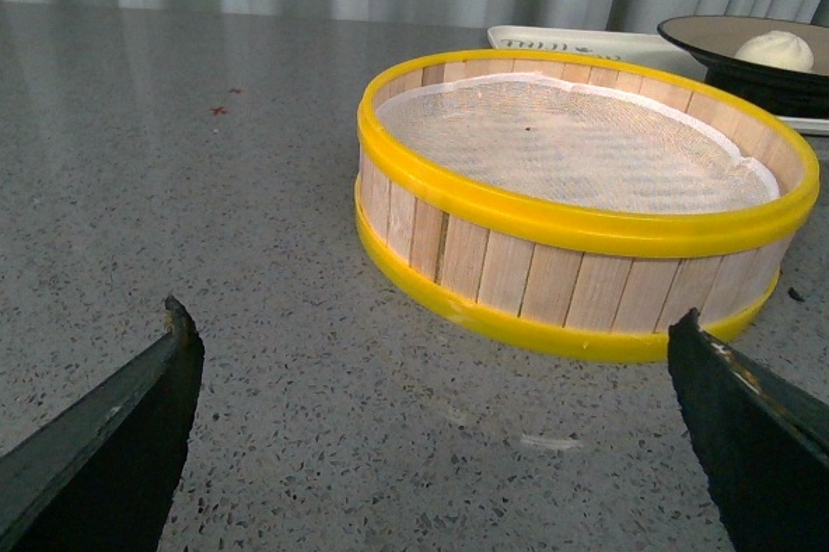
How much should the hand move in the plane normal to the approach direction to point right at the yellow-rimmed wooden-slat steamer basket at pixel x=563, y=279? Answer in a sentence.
Move 5.9 cm right and 5.1 cm down.
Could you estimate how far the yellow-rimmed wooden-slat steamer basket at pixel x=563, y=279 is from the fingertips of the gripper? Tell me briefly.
11.9 cm away.
